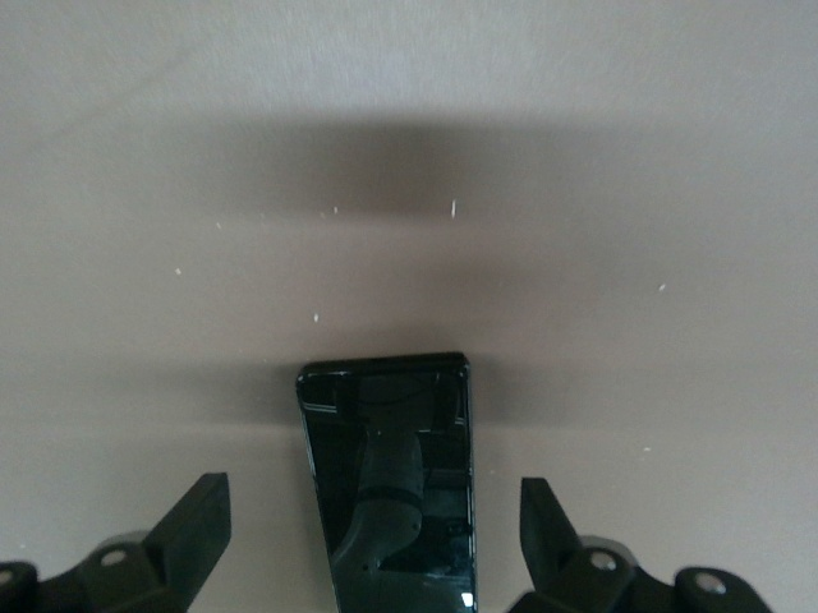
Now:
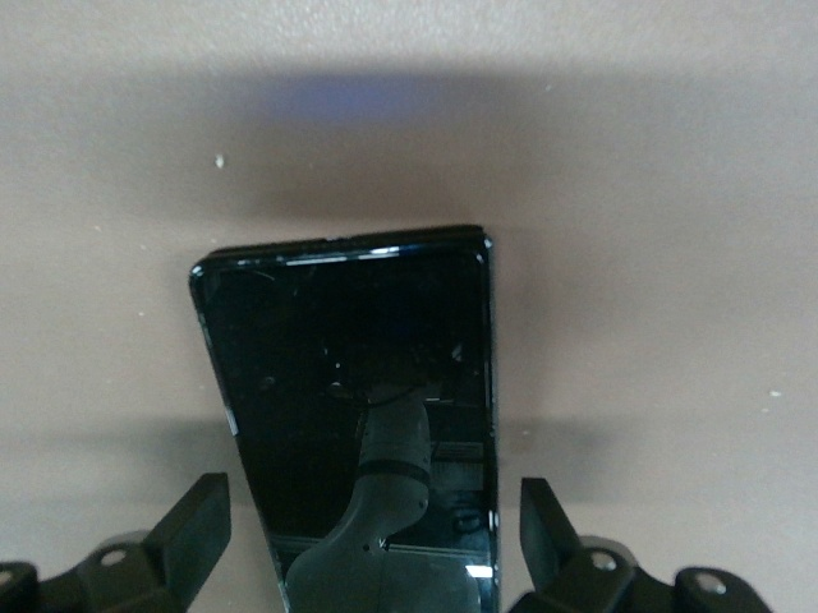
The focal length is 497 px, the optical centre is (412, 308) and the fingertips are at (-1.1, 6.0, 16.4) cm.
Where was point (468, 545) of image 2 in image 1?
[453, 567]
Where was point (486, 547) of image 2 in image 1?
[468, 571]
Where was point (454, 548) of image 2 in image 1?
[440, 570]
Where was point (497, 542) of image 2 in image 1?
[475, 568]
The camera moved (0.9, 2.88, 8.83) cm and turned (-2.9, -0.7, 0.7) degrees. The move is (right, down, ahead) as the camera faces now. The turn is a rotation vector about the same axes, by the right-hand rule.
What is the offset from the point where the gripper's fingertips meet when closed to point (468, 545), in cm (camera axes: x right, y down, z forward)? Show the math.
Same point in image 1: (453, 567)
Lens distortion: small
Corrected for the turn = (453, 567) rotated by (2.9, 0.7, -0.7) degrees = (461, 536)
Parallax in y = 536 - 545 = -9 px, too small to triangulate
Depth by eye ~ 14.5 cm
Right of the camera = (x - centre x) * depth / focal length = (468 - 412) * 14.5 / 497 = 1.6 cm
Down from the camera = (y - centre y) * depth / focal length = (545 - 308) * 14.5 / 497 = 6.9 cm
Offset = (right, down, depth) - fingertips = (1.6, 6.9, 14.5) - (-1.1, 6.0, 16.4) = (2.7, 0.9, -1.9) cm
Between the fingers? maybe
